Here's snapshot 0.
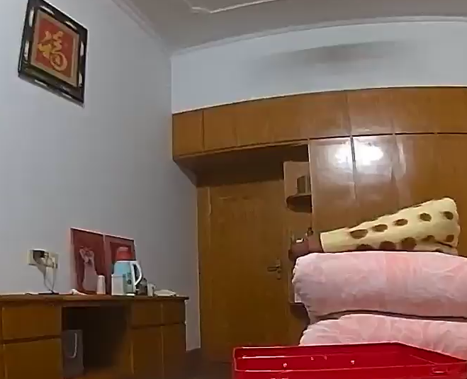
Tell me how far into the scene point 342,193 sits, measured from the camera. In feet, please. 12.0 feet
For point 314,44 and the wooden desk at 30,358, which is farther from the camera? point 314,44
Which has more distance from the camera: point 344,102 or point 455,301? point 344,102
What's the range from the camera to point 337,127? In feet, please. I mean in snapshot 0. 12.5 feet
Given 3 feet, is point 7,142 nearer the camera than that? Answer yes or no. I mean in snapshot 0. no
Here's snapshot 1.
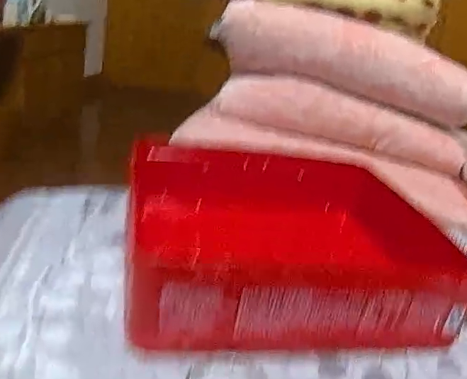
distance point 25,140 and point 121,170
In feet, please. 2.2 feet
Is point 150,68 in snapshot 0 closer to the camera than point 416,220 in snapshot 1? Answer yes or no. no
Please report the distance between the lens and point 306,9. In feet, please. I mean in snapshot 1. 3.2 feet
